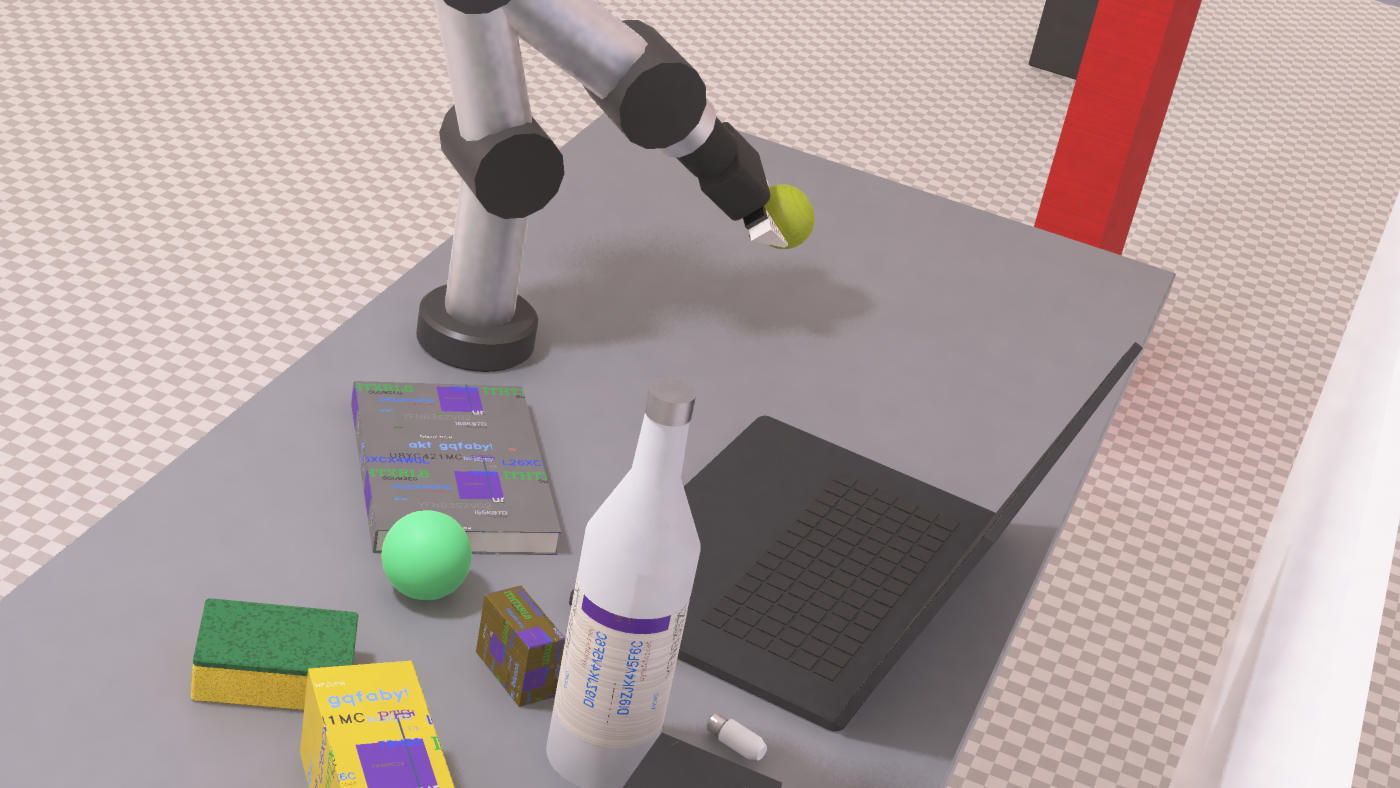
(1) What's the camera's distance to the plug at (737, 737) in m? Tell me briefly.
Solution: Seen from the camera, the plug at (737, 737) lies at a depth of 1.48 meters.
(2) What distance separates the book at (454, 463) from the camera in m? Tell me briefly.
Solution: The book at (454, 463) appears at a camera distance of 1.70 meters.
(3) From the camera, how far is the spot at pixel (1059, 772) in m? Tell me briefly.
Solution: In this image, the depth of the spot at pixel (1059, 772) is roughly 2.64 meters.
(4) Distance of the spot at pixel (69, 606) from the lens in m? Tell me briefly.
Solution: Looking through the camera, the spot at pixel (69, 606) is about 1.50 meters away.
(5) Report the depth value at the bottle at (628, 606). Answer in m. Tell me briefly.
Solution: From the viewpoint of this photo, the bottle at (628, 606) is 1.35 meters away.
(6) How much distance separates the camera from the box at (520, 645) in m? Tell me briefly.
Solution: The estimated depth of the box at (520, 645) from the camera is 1.48 meters.
